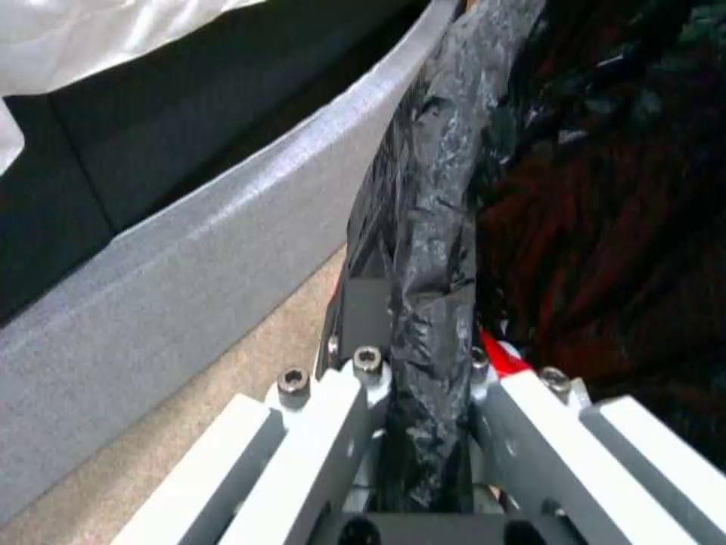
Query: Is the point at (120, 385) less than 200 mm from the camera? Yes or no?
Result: no
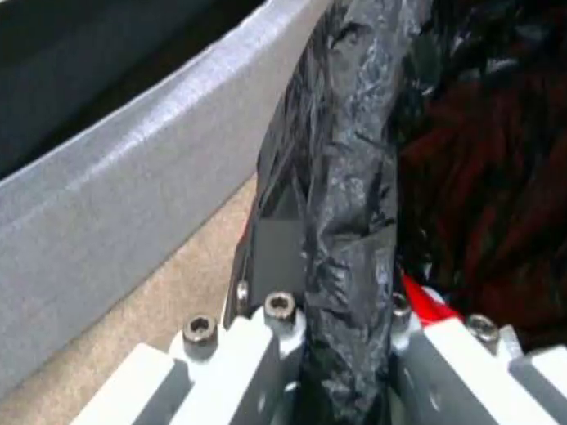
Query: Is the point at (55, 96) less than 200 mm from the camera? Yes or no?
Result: no
